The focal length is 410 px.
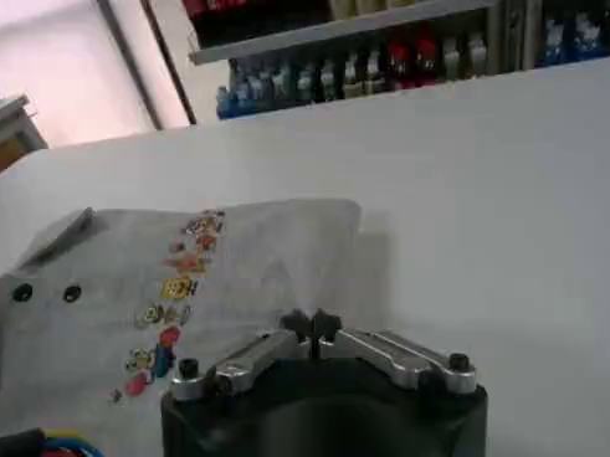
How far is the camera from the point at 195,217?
0.312 metres

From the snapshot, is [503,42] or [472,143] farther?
[503,42]

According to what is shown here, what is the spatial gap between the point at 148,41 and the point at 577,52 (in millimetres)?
1764

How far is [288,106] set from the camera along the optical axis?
1.334 metres

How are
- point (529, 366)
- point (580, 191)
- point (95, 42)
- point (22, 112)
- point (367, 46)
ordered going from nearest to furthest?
1. point (529, 366)
2. point (580, 191)
3. point (22, 112)
4. point (367, 46)
5. point (95, 42)

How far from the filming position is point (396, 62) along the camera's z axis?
118.7 cm

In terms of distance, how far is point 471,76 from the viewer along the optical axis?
117.4 centimetres

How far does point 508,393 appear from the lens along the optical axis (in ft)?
0.614

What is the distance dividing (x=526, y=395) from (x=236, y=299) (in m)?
0.157

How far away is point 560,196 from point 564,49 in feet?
3.494

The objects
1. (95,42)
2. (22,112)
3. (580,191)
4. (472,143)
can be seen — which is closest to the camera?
(580,191)

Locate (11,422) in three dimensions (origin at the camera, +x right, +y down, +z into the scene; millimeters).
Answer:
(-163, 108, 222)

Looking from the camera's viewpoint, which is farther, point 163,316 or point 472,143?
point 472,143

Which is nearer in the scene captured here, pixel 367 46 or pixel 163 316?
pixel 163 316

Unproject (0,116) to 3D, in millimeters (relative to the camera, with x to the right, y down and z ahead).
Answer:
(-773, -285, 1029)

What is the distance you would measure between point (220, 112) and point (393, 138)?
1.091 meters

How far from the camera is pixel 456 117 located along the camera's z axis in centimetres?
40.4

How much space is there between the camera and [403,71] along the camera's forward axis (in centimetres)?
118.0

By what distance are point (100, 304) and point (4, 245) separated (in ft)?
0.755

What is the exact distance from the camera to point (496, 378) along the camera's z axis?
0.635ft

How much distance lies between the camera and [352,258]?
28.0cm

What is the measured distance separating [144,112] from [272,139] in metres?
2.016

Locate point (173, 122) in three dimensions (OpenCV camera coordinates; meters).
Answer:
(-0.710, -0.571, 2.213)
